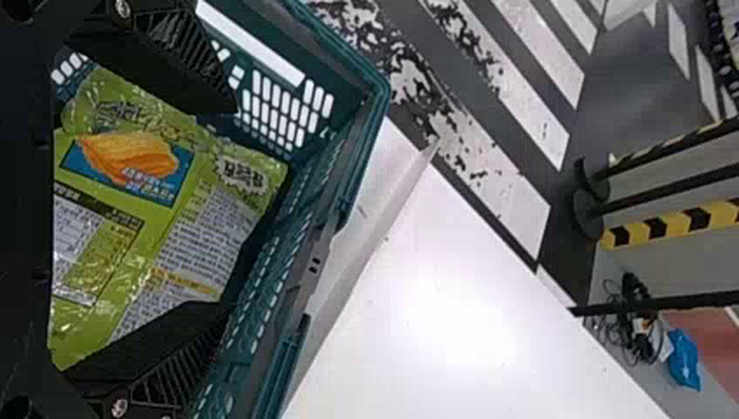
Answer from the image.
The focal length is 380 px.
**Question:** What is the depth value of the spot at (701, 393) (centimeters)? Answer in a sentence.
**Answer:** The distance between the lens and the spot at (701, 393) is 245 cm.

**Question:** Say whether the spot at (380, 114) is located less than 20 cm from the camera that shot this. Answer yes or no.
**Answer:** No

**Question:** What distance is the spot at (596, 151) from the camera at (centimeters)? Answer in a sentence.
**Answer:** The range from the camera to the spot at (596, 151) is 274 cm.

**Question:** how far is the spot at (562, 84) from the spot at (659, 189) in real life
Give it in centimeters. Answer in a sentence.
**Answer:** The spot at (659, 189) and the spot at (562, 84) are 113 cm apart.

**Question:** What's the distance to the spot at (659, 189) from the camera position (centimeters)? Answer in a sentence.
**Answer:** From where the picture was taken, the spot at (659, 189) is about 196 cm away.

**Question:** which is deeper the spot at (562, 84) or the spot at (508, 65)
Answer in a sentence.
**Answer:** Between the spot at (562, 84) and the spot at (508, 65), the more distant from the lens is the spot at (562, 84).

